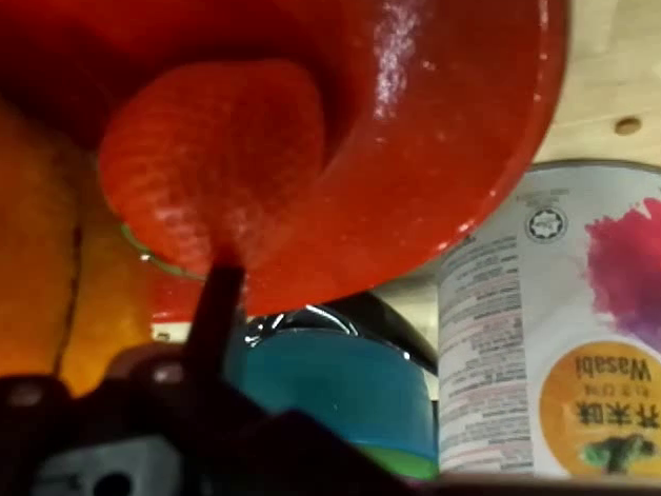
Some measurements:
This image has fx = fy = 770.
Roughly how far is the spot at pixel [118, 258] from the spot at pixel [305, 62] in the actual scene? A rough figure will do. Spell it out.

six centimetres

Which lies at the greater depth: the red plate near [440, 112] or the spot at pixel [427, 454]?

the spot at pixel [427, 454]

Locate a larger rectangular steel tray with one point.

not in view

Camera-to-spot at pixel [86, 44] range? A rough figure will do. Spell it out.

fifteen centimetres

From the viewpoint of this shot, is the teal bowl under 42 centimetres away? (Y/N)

Y

